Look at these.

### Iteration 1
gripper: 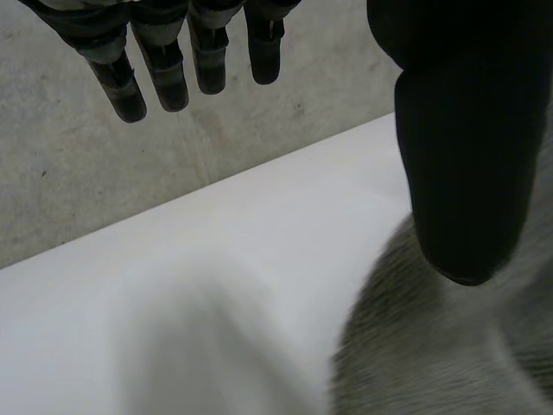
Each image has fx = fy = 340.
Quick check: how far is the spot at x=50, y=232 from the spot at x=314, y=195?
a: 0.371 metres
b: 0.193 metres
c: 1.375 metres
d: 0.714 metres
a
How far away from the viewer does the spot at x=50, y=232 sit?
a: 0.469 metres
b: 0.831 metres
a
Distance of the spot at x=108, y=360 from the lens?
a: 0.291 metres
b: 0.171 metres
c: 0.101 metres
a
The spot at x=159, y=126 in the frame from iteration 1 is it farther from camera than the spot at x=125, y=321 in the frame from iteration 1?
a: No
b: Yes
b

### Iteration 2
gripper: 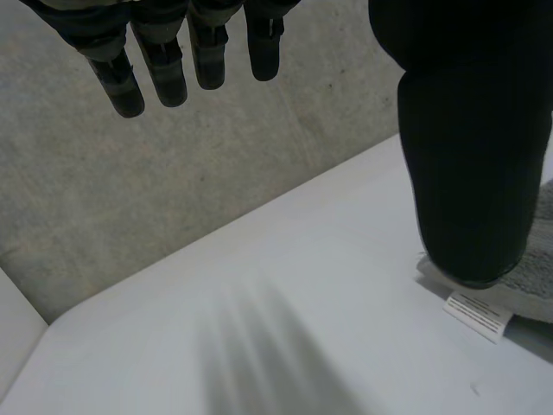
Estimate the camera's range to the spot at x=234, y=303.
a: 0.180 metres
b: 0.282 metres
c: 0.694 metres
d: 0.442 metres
d
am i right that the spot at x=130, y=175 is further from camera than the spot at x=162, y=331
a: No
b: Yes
b
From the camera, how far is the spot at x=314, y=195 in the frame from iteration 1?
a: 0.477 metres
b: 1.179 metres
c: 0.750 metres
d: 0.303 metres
a
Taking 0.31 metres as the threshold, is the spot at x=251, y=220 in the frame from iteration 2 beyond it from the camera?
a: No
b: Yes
b
